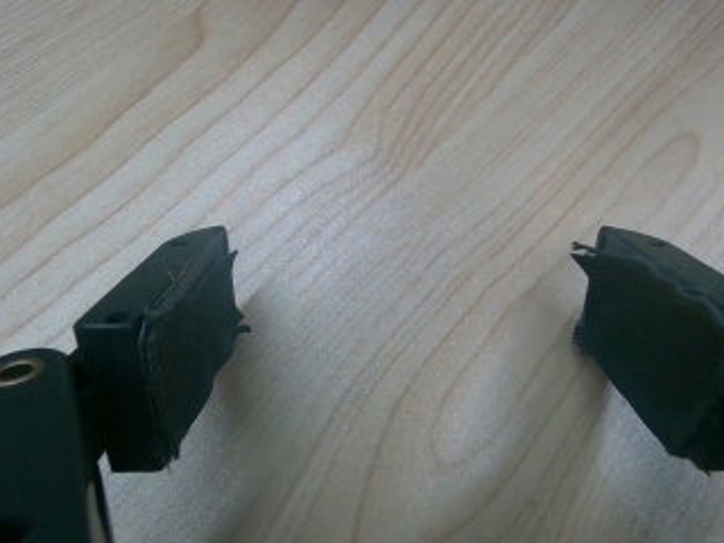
Prompt: Which is at less depth: point (173, 44) or point (431, 378)?
Response: It looks like point (431, 378) is nearer.

Prompt: distance from camera to point (159, 358)? Use metres.
Response: 0.066 m from the camera.

Prompt: In terms of distance to the camera, which is greater: point (564, 483) or point (639, 159)?
Response: Point (639, 159).

Prompt: From the camera, how far is point (415, 363)? Use metres.
Response: I'd estimate 0.101 m.

